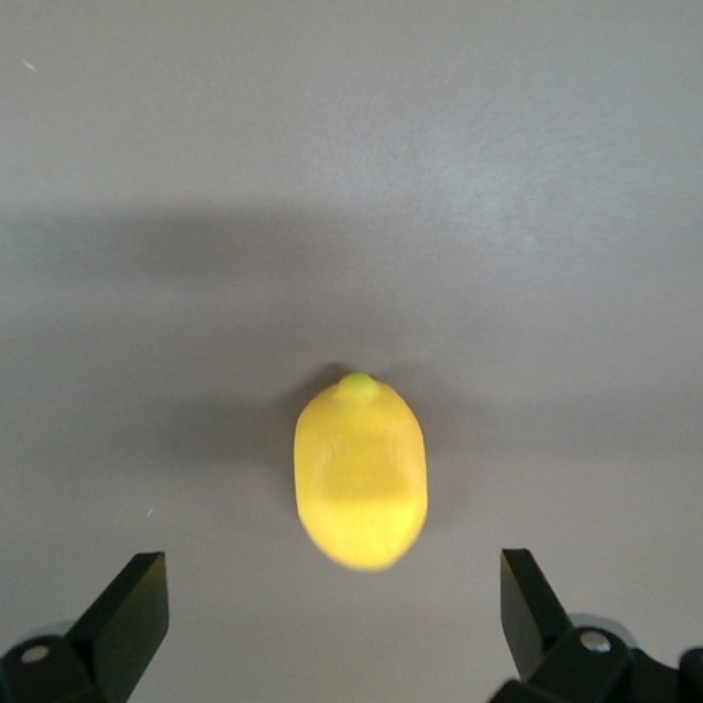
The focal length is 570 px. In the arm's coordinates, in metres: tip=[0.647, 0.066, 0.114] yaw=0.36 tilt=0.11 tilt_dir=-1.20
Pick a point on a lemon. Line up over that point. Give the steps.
Lemon: at (359, 454)
Going straight down, the gripper lands at: (342, 464)
Gap right in the image ≈ 0.007 m
Gap up in the image ≈ 0.004 m
Image right, in the arm's axes = (cos(yaw), sin(yaw)) = (cos(0.36), sin(0.36)) = (0.936, 0.352)
Image up, in the arm's axes = (-sin(yaw), cos(yaw)) = (-0.352, 0.936)
Move = gap right × image right + gap up × image up = 0.007 × (0.936, 0.352) + 0.004 × (-0.352, 0.936) = (0.005, 0.006) m
Goal = tip + move = (0.647, 0.066) + (0.005, 0.006) = (0.652, 0.072) m
Length of the move = √(0.005² + 0.006²) = 0.008 m
Lined up before the move (within 0.02 m)? 0.008 < 0.02, so yes
